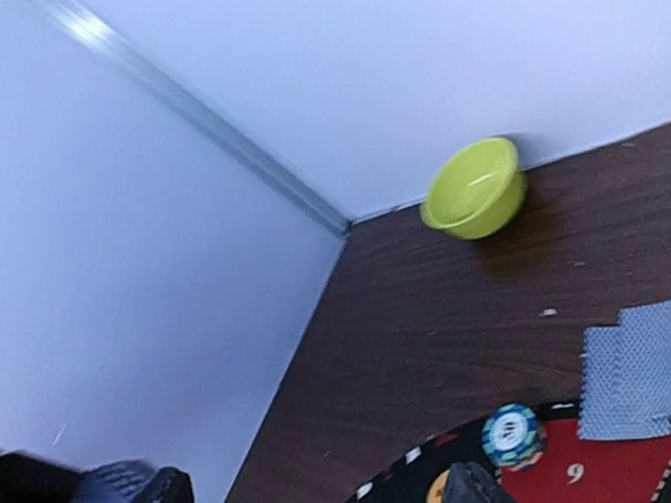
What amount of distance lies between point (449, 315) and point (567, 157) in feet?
0.650

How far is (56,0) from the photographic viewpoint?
538mm

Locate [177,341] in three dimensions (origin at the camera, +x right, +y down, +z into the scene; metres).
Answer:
(-0.208, 0.120, 0.610)

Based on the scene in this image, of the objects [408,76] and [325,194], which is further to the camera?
[325,194]

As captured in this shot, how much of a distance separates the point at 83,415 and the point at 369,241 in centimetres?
44.1

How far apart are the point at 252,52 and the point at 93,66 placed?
0.247 metres

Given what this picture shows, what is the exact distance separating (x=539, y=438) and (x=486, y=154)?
300 mm

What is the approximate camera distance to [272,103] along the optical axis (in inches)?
23.49

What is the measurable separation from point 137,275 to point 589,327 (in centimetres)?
51.9

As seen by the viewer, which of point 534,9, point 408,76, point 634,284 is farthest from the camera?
point 408,76

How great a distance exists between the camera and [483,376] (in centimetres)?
37.9

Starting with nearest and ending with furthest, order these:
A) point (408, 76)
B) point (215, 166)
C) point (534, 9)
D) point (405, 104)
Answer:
point (534, 9)
point (408, 76)
point (405, 104)
point (215, 166)

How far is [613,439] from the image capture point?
25.8cm

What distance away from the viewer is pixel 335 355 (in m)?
0.561

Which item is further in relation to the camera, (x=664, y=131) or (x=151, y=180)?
(x=151, y=180)

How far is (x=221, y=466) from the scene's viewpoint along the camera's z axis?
61.3 cm

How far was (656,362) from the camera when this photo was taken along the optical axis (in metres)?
0.262

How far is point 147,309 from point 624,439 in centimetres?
54.7

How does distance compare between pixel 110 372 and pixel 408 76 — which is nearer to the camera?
pixel 408 76

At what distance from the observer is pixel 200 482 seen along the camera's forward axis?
1.946ft

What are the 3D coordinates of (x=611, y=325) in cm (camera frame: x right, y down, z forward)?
(20.1, 5.5, 31.1)

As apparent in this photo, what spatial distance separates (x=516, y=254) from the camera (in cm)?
43.0

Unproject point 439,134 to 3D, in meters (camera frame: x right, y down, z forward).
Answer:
(0.117, -0.130, 0.524)
